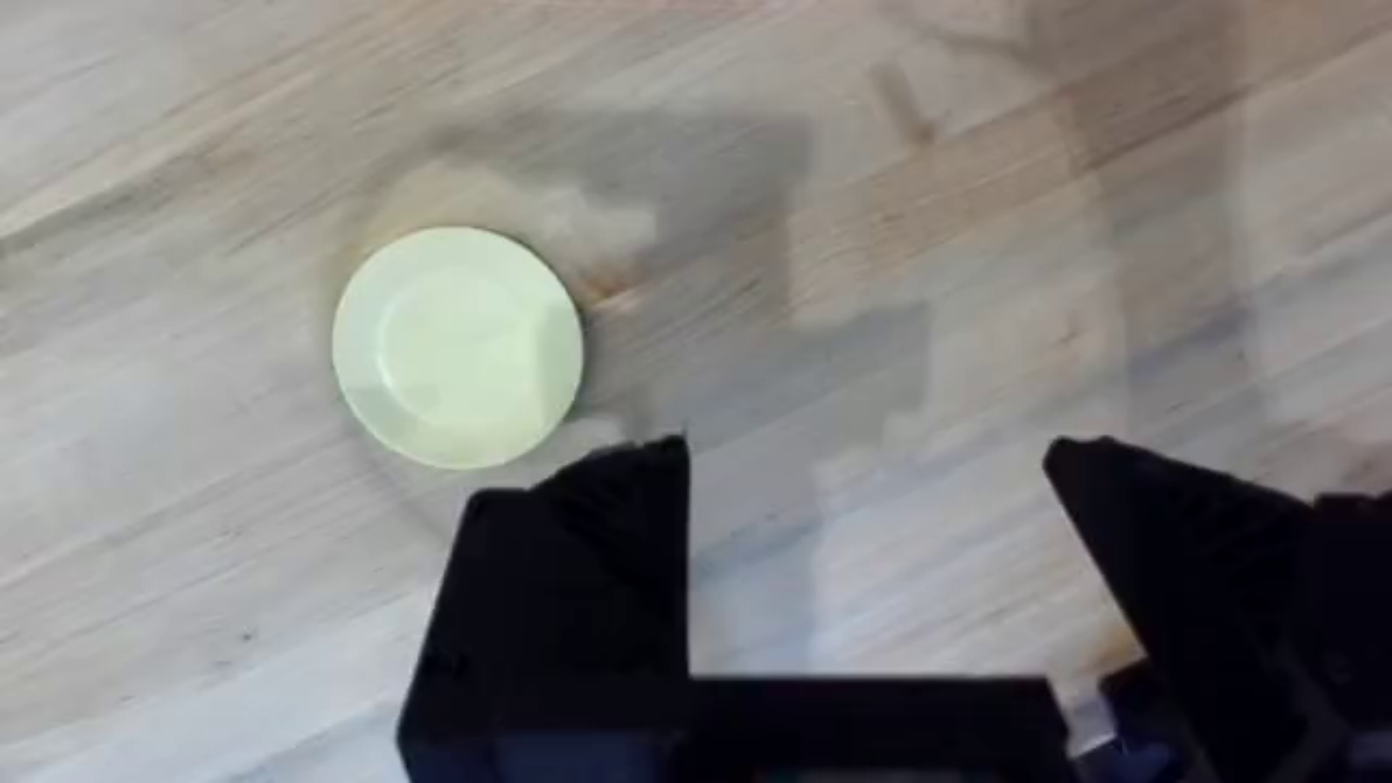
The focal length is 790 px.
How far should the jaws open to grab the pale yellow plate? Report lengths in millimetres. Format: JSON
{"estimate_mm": 115}
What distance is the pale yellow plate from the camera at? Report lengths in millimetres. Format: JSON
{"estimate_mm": 374}
